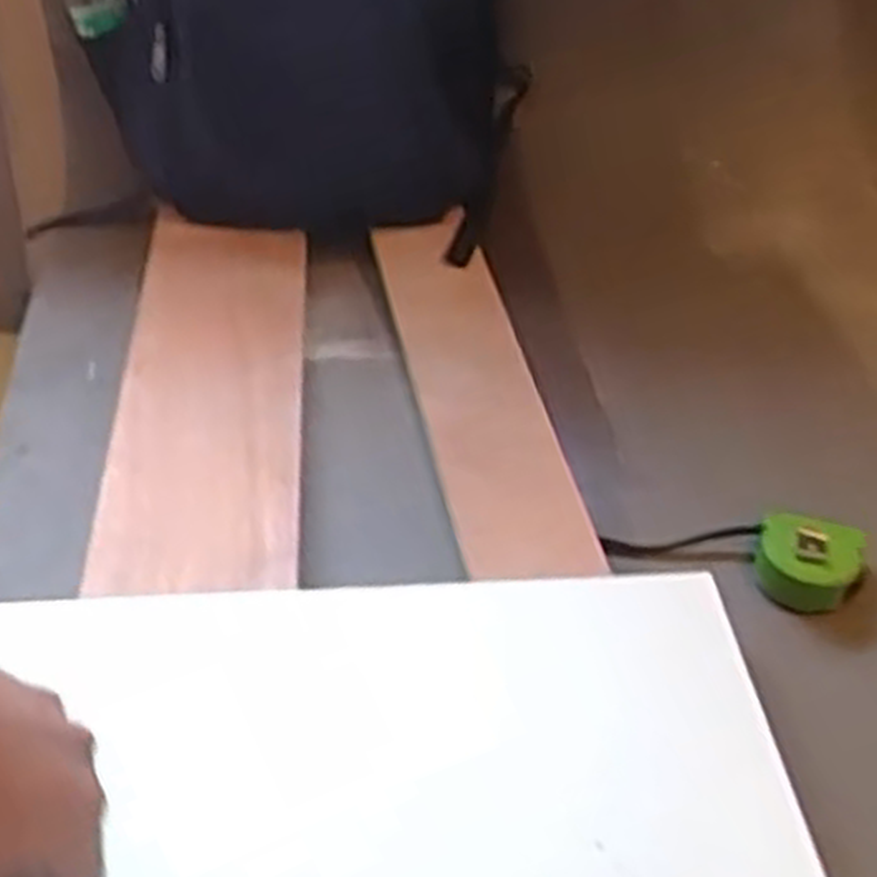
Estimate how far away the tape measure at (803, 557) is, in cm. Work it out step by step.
Opposite edges: (753, 563), (866, 563)
True span ~ 8.5 cm
Apparent span = 866 - 753 = 113 px
Focal length ~ 1180 px
Distance from the camera = focal length * true span / apparent span = 1180 * 8.5 / 113 = 88.8 cm
